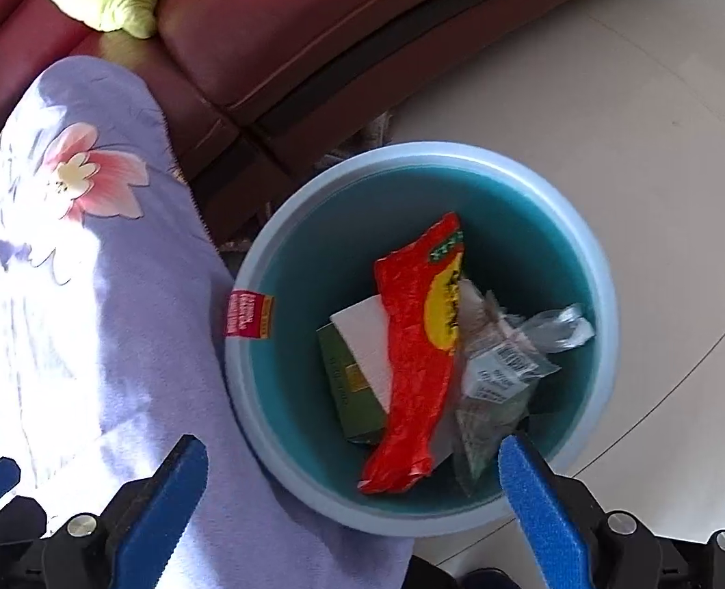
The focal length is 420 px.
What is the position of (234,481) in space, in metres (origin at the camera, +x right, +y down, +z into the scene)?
(-0.064, 0.093, 0.189)

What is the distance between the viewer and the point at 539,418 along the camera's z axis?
22.0 centimetres

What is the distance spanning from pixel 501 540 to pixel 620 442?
23.3cm

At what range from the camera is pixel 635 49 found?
0.660 meters

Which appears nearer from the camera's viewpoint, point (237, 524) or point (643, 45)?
point (237, 524)

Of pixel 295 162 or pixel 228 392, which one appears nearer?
pixel 228 392

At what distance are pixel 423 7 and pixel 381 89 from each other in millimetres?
154

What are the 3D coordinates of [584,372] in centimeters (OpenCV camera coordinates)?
(11.8, 3.9, 19.9)

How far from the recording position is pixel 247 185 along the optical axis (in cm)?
62.7

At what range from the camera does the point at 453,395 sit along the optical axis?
226mm

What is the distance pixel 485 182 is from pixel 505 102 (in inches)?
23.44

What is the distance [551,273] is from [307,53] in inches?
15.93

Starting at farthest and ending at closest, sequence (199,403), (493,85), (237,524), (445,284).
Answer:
1. (493,85)
2. (445,284)
3. (199,403)
4. (237,524)

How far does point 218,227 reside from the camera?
66.4cm

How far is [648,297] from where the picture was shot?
55.4 cm

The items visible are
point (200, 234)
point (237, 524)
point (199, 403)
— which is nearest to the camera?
point (237, 524)

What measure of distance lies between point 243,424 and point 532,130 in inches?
27.88

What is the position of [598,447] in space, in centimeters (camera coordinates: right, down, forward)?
(35.2, 21.8, 52.3)

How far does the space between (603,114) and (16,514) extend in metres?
0.914

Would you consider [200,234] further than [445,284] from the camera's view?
Yes

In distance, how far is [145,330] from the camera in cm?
21.4

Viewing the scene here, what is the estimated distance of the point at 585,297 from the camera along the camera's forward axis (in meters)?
0.212

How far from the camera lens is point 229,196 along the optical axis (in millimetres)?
620
